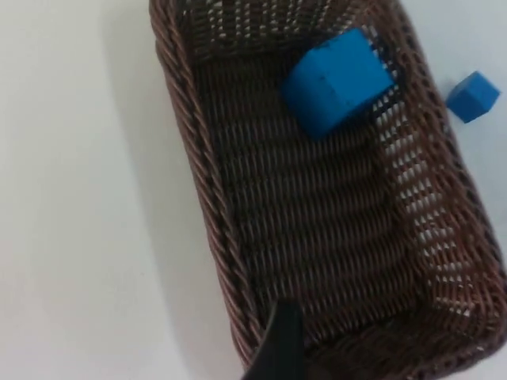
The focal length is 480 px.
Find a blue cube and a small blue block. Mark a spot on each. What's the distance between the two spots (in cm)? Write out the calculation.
Blue cube: at (341, 77), depth ≈ 34.4 cm
Small blue block: at (472, 98), depth ≈ 42.6 cm
Difference in the image plane ≈ 12.8 cm
Depth difference = 42.6 − 34.4 = 8.2 cm
Total distance = √(difference in the image plane² + depth difference²) = √(12.8² + 8.2²) = 15.2 cm
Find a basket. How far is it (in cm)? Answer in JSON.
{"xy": [361, 225], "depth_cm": 37.7}
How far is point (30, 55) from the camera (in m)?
0.346
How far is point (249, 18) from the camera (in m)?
0.362
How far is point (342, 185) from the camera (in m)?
0.384
